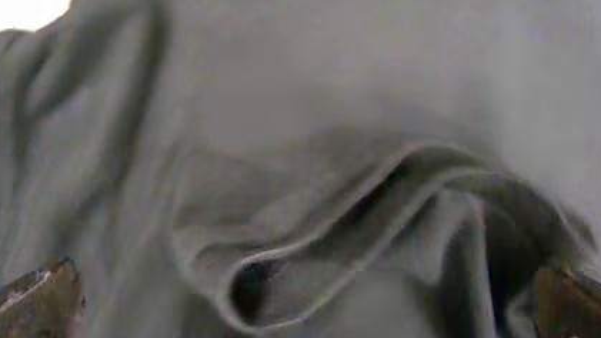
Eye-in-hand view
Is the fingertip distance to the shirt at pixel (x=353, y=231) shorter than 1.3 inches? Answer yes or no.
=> no
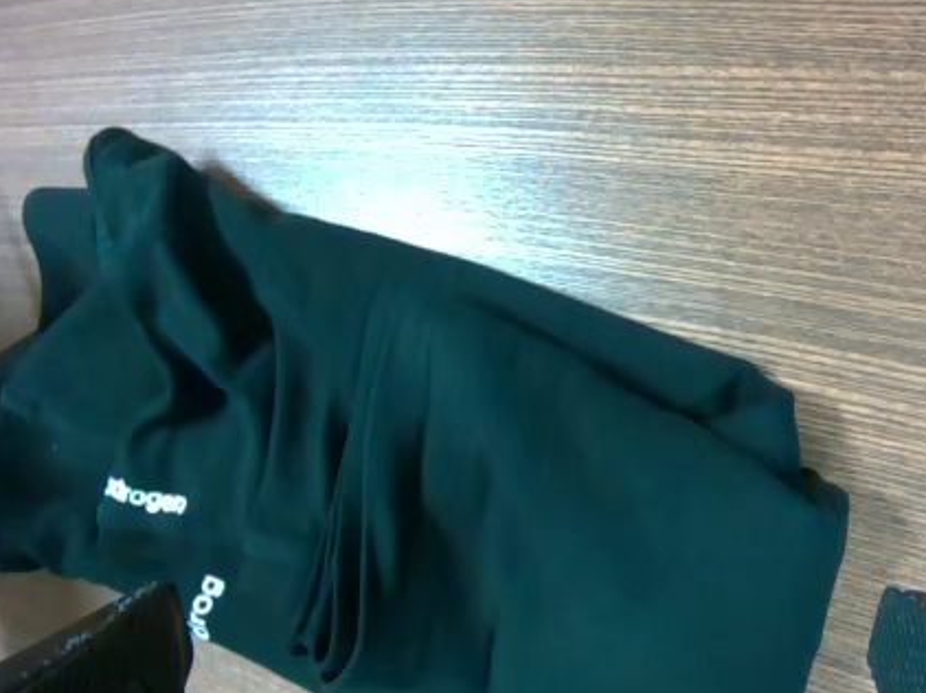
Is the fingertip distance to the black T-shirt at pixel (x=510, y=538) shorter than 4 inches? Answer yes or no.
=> no
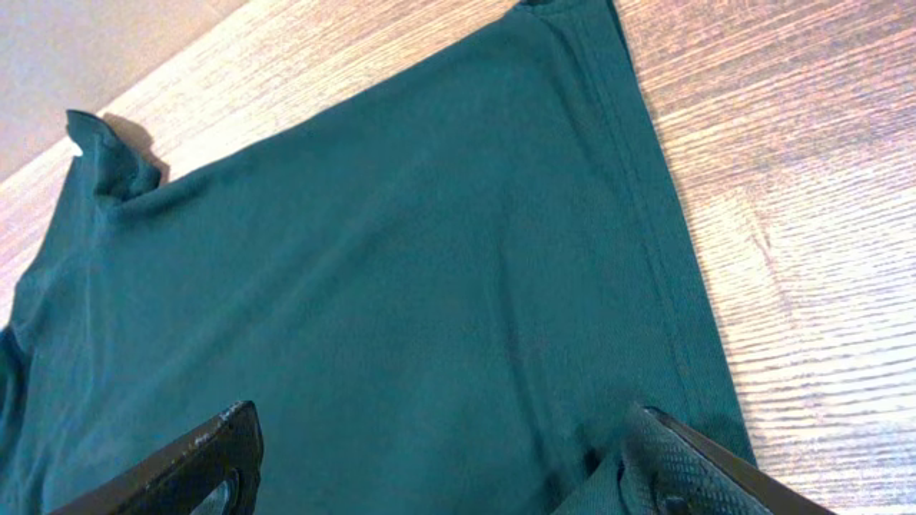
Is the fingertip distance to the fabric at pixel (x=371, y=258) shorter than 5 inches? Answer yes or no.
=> no
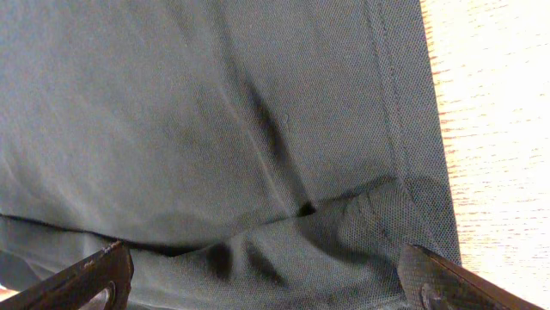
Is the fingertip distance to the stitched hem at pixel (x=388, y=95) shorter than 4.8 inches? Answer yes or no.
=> yes
